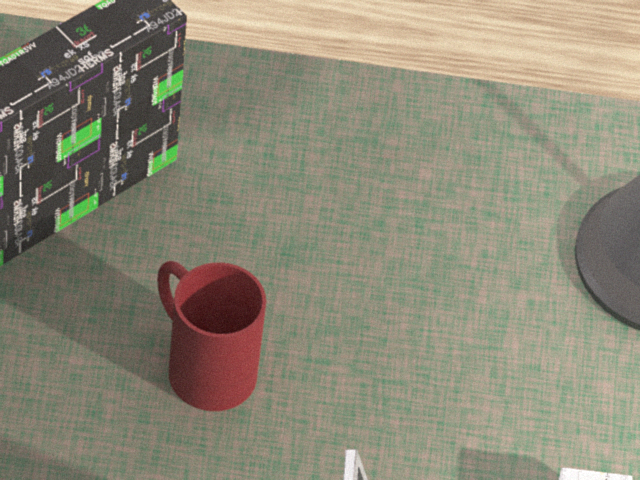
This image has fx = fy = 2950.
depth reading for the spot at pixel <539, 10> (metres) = 3.77
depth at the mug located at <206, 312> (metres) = 2.31
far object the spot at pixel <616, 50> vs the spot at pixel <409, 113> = spot at pixel <616, 50>
